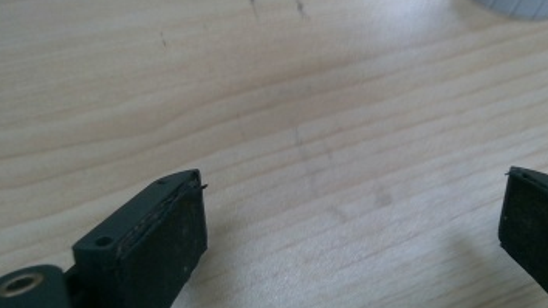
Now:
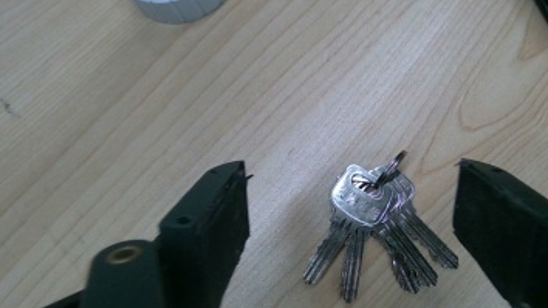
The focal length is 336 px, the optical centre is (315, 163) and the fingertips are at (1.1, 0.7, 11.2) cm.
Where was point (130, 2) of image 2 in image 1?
out of view
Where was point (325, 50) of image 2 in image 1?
out of view
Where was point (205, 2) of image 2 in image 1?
[546, 5]
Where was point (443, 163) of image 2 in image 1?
out of view
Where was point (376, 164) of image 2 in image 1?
out of view
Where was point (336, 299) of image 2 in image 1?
out of view
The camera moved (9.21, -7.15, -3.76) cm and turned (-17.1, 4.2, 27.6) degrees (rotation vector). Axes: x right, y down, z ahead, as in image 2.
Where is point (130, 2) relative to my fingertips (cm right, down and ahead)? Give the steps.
Same point in image 1: out of view, so can't triangulate
Depth by eye ≈ 17.0 cm
Right of the camera ≈ -9.5 cm
Down from the camera ≈ -8.2 cm
From the fingertips = (right, down, depth) − fingertips = (-9.5, -8.2, 17.0) − (1.1, 0.7, 11.2) = (-10.6, -8.9, 5.8) cm
Between the fingers? no
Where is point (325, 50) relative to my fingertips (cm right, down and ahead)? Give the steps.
Same point in image 1: out of view, so can't triangulate
Depth by eye ≈ 15.7 cm
Right of the camera = (x − centre x) × depth / focal length = (325 − 315) × 15.7 / 336 = 0.5 cm
Down from the camera = (y − centre y) × depth / focal length = (50 − 163) × 15.7 / 336 = -5.3 cm
From the fingertips = (right, down, depth) − fingertips = (0.5, -5.3, 15.7) − (1.1, 0.7, 11.2) = (-0.6, -6.0, 4.5) cm
Between the fingers? no
